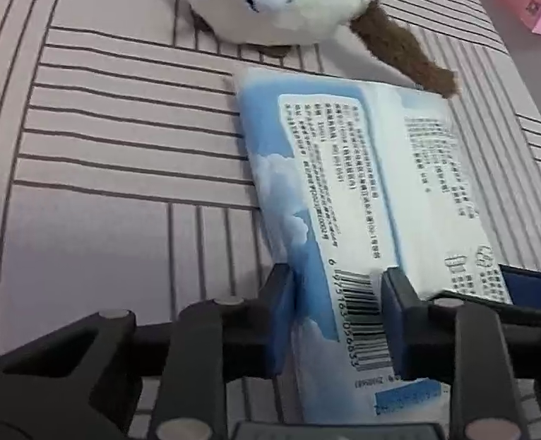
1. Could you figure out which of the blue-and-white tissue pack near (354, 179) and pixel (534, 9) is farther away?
Pixel (534, 9).
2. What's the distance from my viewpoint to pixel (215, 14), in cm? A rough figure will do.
20 cm.
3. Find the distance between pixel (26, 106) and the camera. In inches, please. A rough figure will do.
7 in.
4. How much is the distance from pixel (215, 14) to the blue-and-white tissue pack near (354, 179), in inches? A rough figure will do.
3 in.
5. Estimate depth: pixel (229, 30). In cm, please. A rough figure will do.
21 cm.
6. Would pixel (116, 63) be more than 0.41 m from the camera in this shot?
No.
